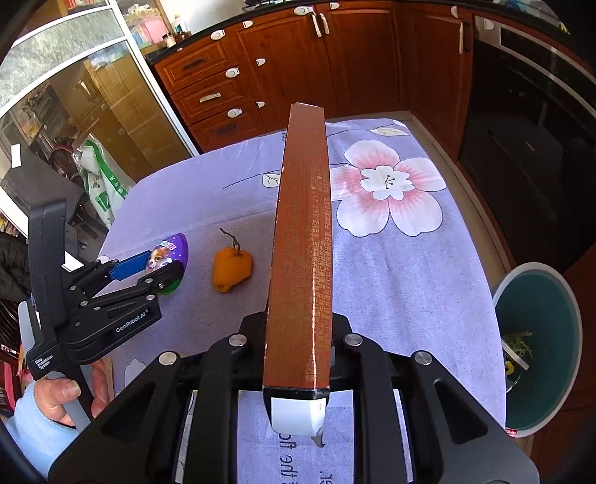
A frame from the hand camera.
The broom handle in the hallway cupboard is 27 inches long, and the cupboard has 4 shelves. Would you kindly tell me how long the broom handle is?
27 inches
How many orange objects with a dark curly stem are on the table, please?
Just one
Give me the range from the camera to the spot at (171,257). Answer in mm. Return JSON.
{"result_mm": 199}
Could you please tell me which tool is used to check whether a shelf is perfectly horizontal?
A spirit level
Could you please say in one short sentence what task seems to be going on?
A gripper is holding a long brown box above a table, while a second hand-held gripper reaches in from the left.
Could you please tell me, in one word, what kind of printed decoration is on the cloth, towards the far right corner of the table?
Flower
